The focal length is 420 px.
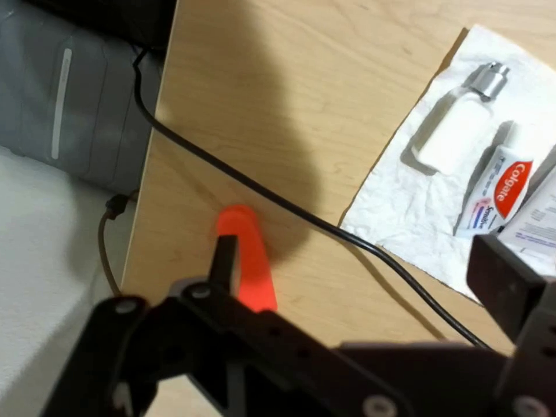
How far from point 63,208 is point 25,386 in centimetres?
42.9

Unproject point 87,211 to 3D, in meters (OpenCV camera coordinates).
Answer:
(-0.462, 0.006, 1.031)

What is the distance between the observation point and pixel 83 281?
89.8cm

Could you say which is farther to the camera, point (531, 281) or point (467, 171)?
point (467, 171)

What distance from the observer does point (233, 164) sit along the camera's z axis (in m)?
0.343

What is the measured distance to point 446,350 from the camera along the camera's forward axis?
0.096 meters

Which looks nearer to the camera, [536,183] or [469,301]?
[536,183]

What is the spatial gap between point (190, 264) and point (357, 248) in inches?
5.96

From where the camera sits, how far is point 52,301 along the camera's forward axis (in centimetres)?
84.0

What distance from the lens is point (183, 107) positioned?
32.6 centimetres

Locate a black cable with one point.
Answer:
(275, 200)

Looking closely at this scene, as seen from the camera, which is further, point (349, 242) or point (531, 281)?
point (349, 242)

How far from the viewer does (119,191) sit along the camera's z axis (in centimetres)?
98.4

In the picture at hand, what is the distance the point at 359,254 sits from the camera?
14.52 inches

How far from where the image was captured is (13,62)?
0.879 metres

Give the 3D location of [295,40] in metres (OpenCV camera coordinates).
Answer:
(0.012, -0.118, 0.297)

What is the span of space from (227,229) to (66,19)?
0.745 meters

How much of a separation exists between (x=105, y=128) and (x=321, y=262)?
70.7 centimetres
